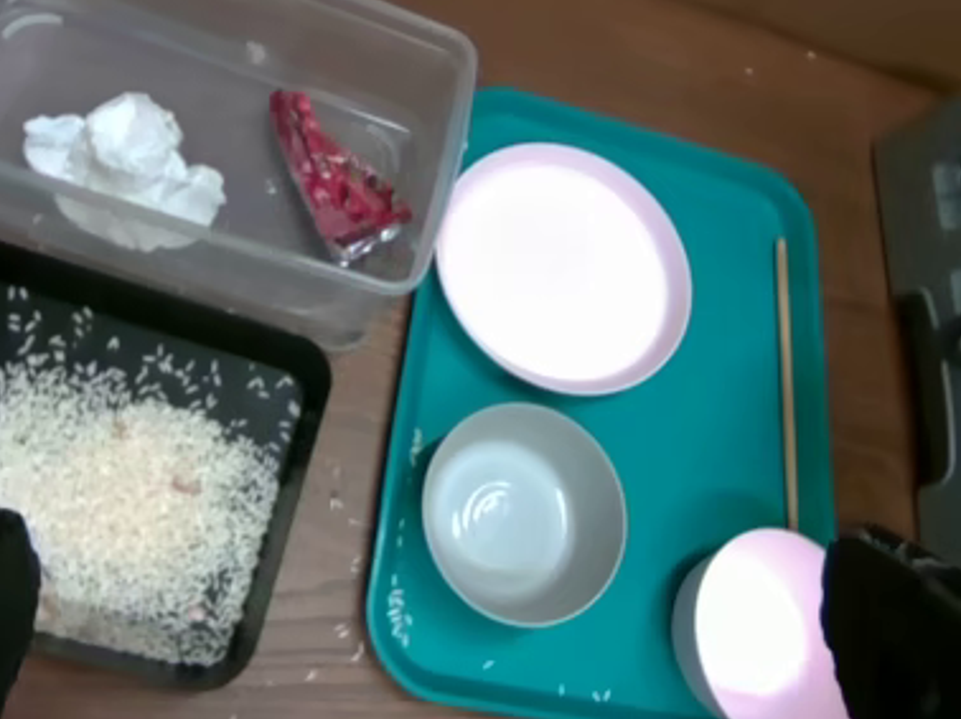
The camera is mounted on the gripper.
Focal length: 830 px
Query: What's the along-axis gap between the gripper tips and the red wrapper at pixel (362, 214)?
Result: Approx. 406 mm.
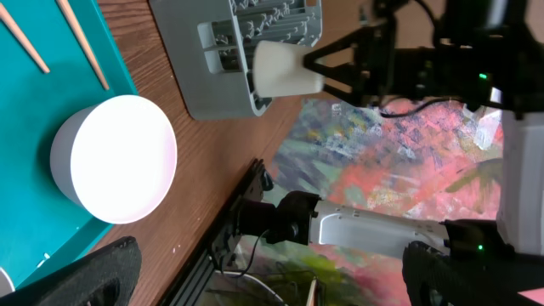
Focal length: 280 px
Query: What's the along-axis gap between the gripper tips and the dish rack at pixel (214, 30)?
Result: Approx. 283 mm.
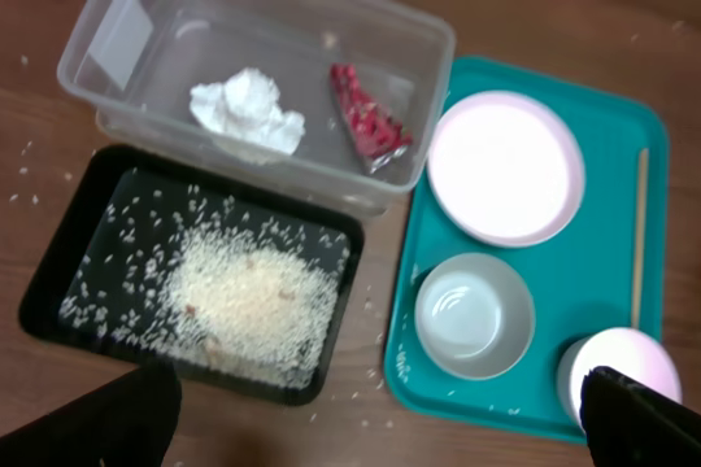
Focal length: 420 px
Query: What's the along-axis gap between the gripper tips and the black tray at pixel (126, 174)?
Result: Approx. 338 mm.
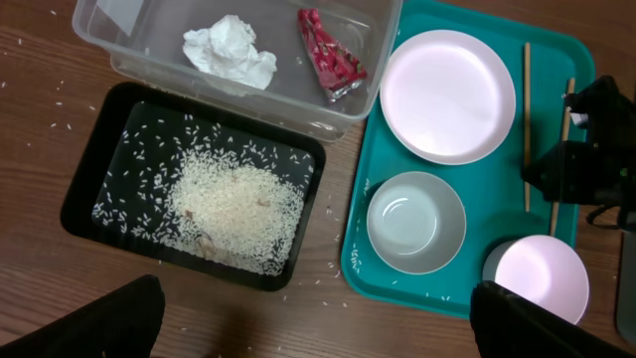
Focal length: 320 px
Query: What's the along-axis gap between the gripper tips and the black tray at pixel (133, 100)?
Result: Approx. 334 mm.
